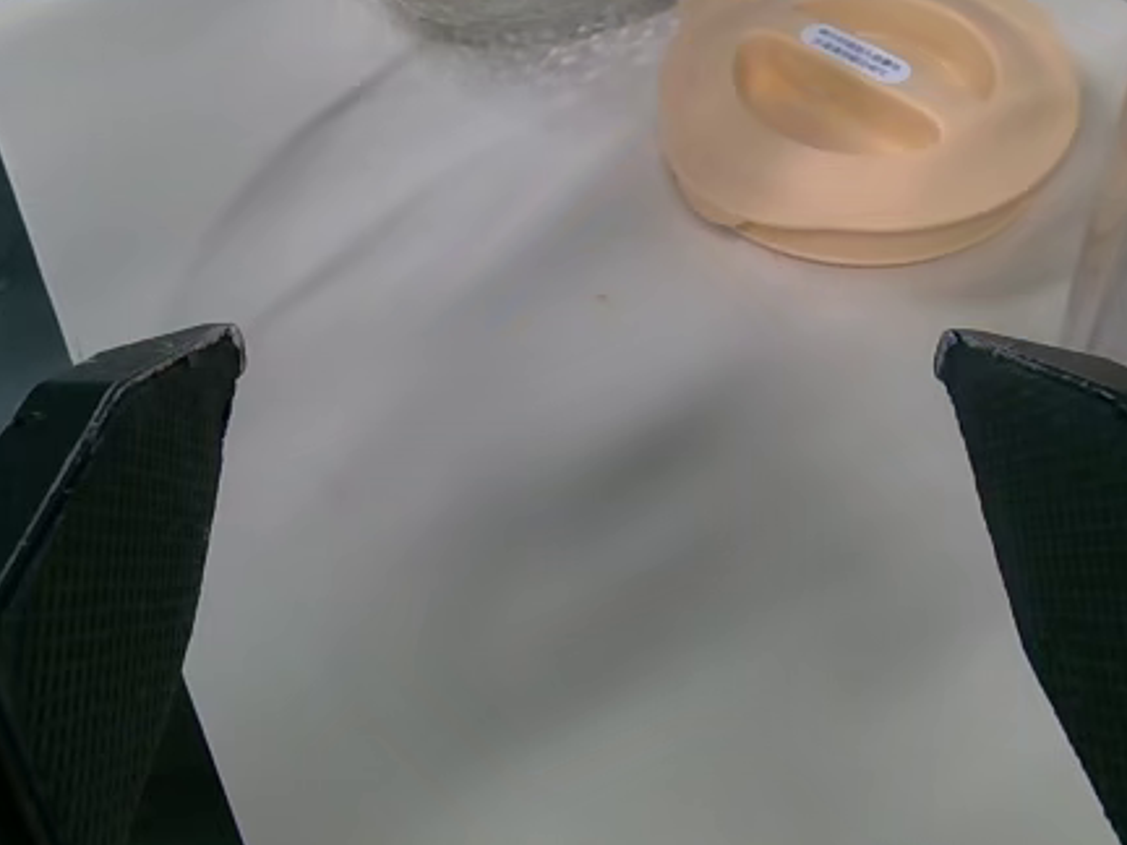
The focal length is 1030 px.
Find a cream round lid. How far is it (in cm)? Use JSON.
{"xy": [877, 113], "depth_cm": 32.5}
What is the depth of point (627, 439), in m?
0.277
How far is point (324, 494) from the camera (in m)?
0.281
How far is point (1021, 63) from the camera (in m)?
0.333
